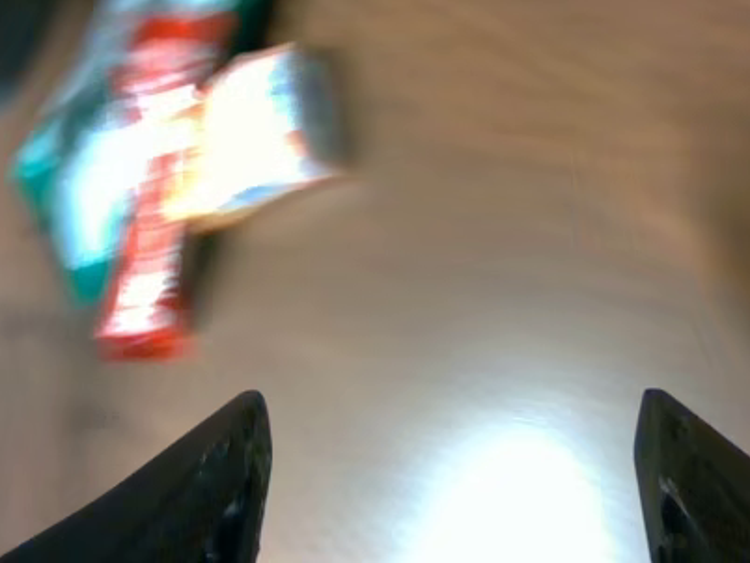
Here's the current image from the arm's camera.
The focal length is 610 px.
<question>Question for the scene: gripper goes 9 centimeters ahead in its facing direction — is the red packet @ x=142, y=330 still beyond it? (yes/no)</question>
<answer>yes</answer>
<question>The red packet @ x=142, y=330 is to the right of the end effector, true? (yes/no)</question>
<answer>no</answer>
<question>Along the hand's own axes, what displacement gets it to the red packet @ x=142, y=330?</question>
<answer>left 13.2 centimeters, then down 7.8 centimeters, then forward 14.4 centimeters</answer>
